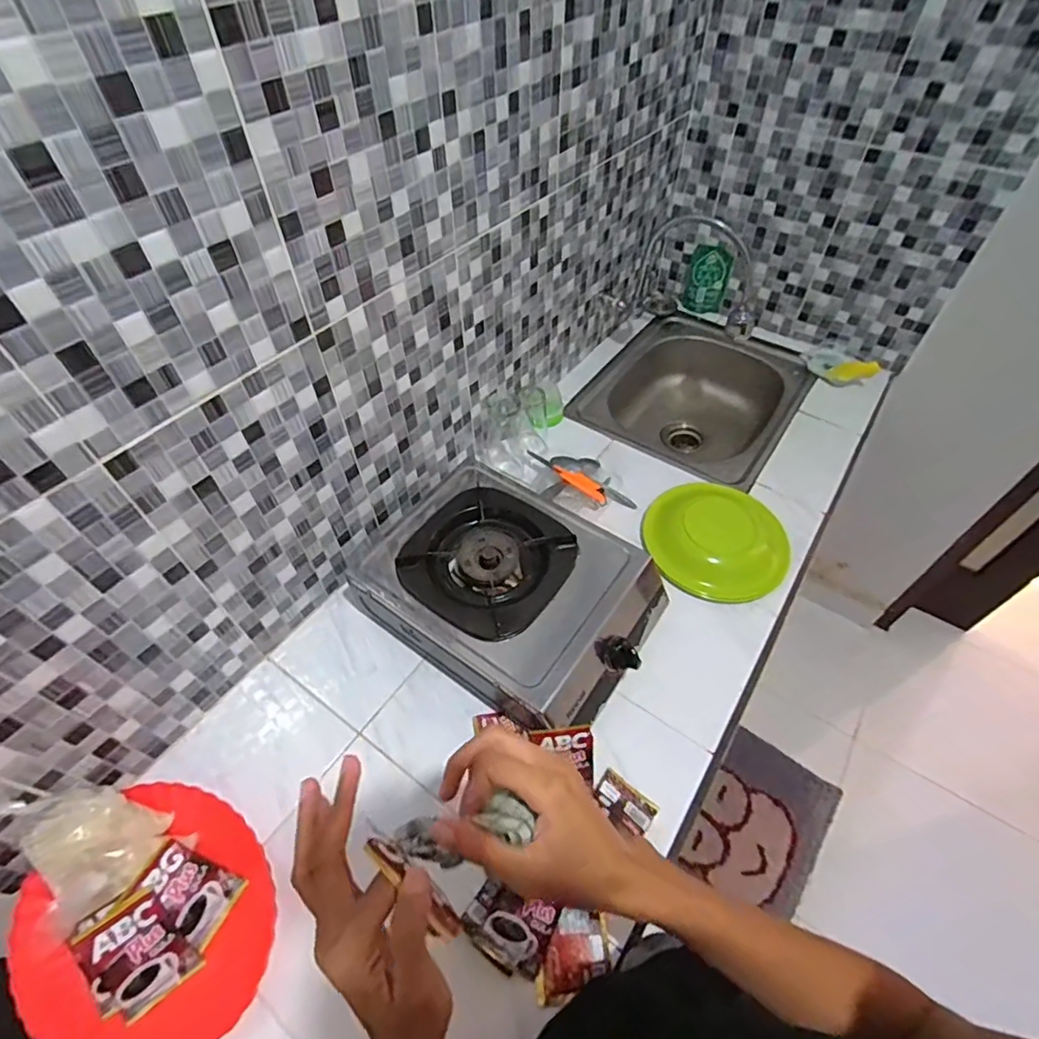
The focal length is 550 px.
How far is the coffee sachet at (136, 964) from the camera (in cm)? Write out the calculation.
Edges: (96, 1005), (184, 936)
Actual size ≈ 11.4 cm
Size in pixels = √((184 - 96)² + (1005 - 936)²) = 112 px
Depth = focal length · actual size / size in pixels = 550 · 11.4 / 112 = 56.0 cm
